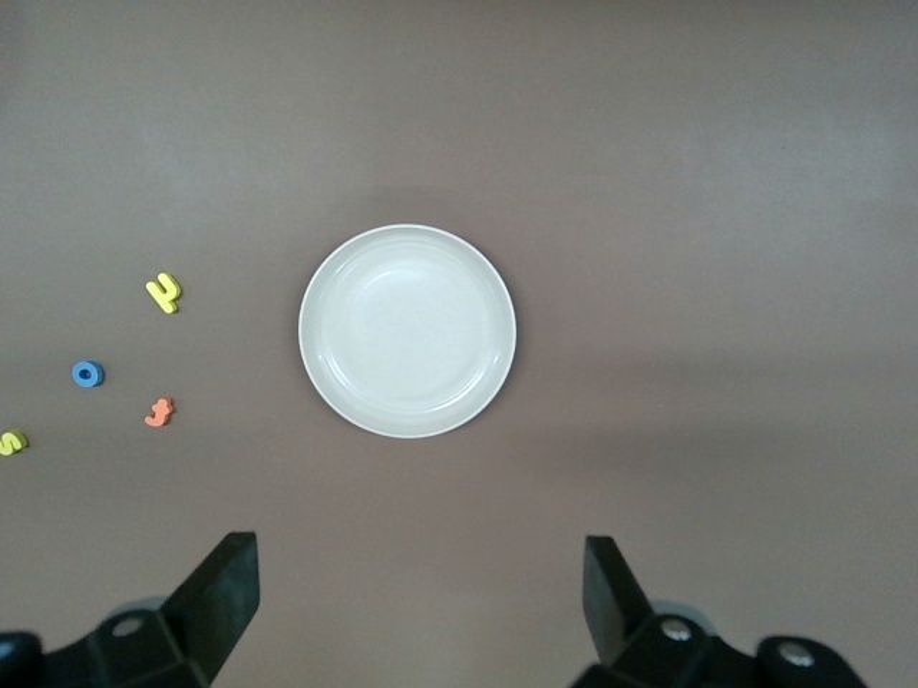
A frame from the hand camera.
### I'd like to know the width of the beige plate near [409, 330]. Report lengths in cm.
Approximately 20 centimetres.

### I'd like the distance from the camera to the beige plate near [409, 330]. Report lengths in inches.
Roughly 21 inches.

